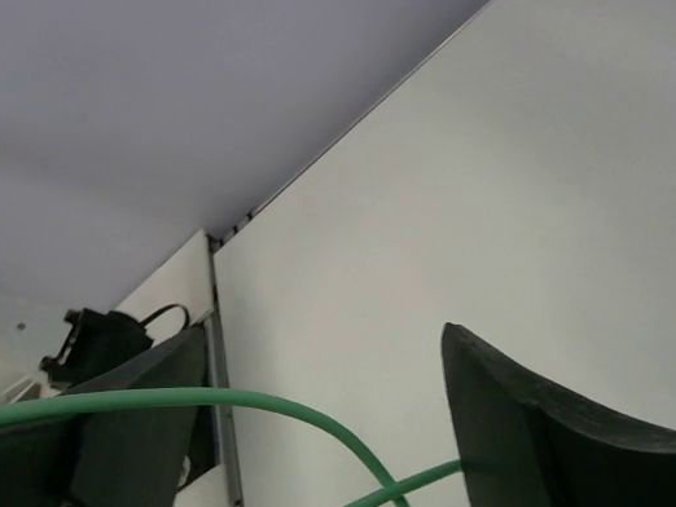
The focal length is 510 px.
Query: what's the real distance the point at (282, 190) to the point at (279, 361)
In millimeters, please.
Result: 288 mm
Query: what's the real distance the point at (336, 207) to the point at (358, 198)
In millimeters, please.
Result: 30 mm
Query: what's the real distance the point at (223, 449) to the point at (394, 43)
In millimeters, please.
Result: 521 mm
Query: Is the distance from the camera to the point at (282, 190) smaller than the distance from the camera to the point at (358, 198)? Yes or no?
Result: no
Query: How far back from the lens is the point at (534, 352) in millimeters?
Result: 326 mm
